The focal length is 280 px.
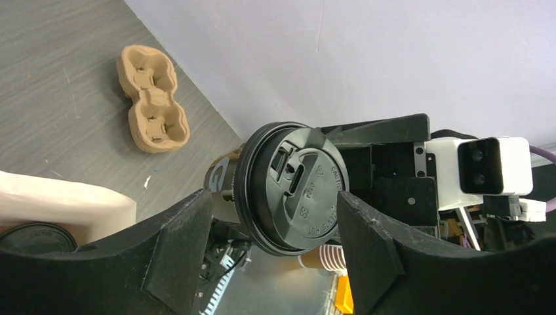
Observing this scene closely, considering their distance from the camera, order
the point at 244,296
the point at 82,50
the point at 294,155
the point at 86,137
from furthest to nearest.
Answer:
the point at 244,296 → the point at 82,50 → the point at 86,137 → the point at 294,155

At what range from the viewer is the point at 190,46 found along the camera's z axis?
71.3cm

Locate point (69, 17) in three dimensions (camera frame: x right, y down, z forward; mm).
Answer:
(-407, -276, 546)

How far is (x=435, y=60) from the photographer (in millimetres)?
562

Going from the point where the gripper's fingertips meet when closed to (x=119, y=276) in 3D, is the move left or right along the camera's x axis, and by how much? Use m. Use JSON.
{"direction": "left", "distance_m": 0.032}

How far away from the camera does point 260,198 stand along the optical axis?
157 millimetres

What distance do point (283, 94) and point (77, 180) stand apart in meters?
0.480

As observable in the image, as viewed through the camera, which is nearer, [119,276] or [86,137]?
[119,276]

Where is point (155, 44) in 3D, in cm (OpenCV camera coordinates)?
(-29.6, -27.8, 68.1)

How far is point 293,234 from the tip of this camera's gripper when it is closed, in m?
0.034

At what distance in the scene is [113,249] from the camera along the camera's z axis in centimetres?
6.8

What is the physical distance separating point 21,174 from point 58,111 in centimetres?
12.3

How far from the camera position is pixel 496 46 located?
0.515 meters

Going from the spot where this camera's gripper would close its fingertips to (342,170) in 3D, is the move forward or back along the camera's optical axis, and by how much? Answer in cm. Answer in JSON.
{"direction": "forward", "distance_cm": 5.0}

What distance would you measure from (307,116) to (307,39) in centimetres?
20.2

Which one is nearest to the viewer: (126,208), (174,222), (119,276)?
(119,276)

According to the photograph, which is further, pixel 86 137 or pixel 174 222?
pixel 86 137

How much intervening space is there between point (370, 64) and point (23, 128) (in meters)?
0.643

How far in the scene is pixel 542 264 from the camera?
0.037 metres

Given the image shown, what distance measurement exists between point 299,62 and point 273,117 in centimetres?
18.5

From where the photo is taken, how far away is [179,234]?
0.098 metres

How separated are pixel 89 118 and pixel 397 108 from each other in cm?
64.5

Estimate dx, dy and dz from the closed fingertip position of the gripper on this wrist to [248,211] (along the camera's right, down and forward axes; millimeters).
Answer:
(-14, 12, 10)

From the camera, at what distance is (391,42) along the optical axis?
565 mm

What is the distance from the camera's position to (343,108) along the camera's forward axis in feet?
2.297

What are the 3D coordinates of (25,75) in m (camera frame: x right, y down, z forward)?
(-0.421, -0.139, 0.468)
